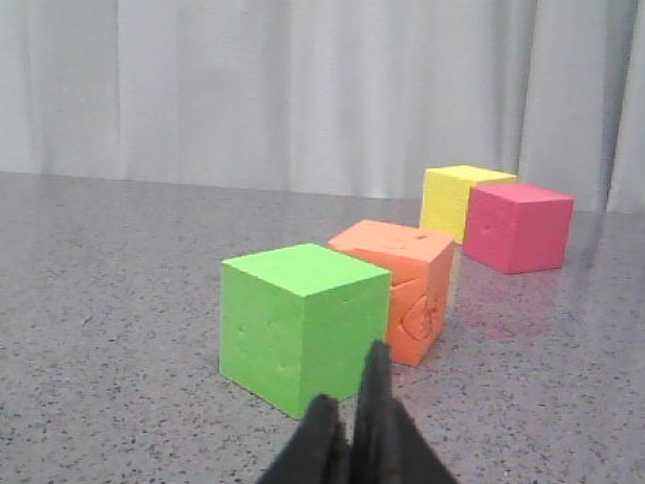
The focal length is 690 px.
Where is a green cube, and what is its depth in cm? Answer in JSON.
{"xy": [303, 306], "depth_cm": 30.3}
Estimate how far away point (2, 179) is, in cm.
72.8
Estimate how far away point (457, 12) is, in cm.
72.5
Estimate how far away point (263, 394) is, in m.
0.335
